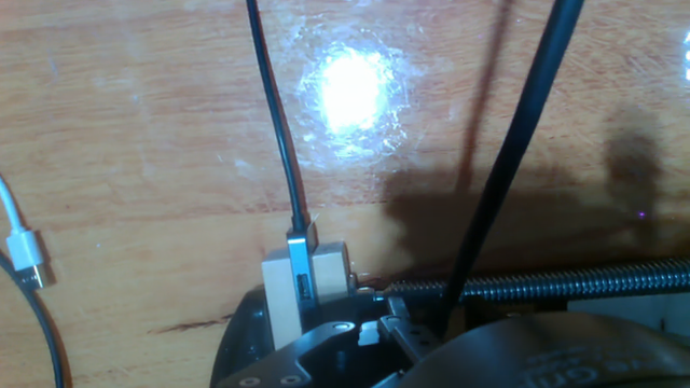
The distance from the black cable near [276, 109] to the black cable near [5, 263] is 164 millimetres.
